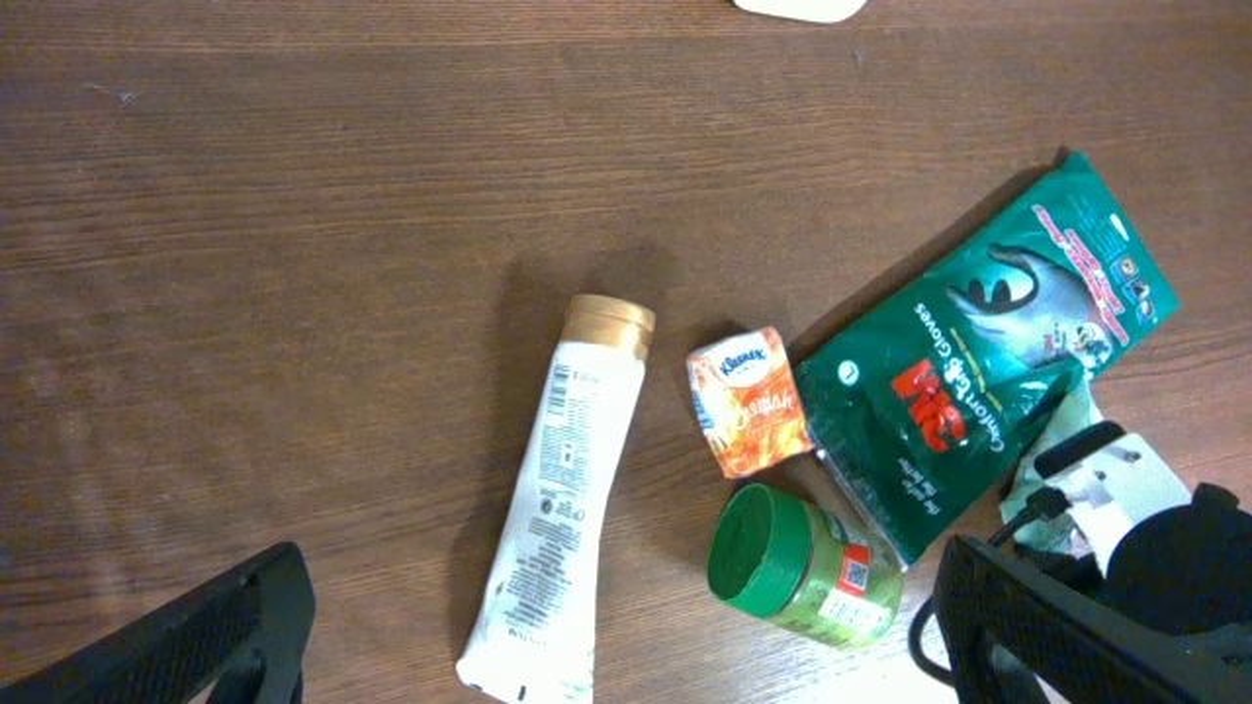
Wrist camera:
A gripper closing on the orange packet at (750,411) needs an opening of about 2.2 inches.
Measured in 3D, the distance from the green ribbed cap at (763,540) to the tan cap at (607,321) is 5.3 inches.
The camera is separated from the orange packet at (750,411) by 13.9 inches.
